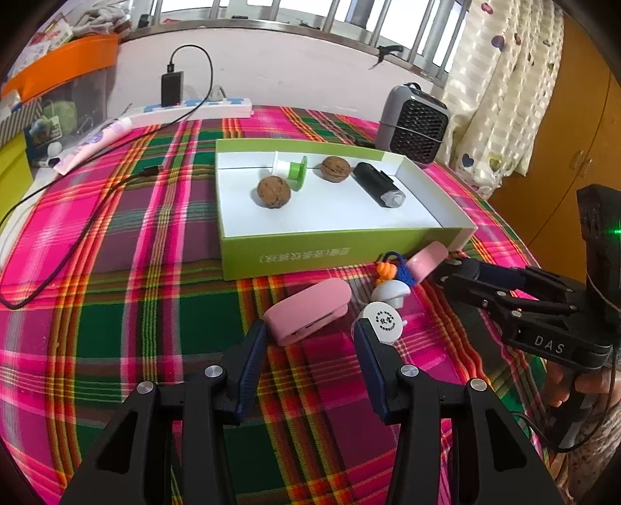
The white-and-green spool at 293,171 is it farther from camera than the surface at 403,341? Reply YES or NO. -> YES
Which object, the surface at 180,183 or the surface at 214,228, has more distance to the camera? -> the surface at 180,183
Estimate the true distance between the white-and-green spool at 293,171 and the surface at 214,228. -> approx. 8.8 centimeters
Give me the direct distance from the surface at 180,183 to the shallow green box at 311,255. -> approx. 15.2 centimeters
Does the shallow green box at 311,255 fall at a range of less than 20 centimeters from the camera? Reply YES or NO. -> YES
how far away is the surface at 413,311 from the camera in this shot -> approx. 15.9 centimeters
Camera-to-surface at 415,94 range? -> approx. 26.0 centimeters
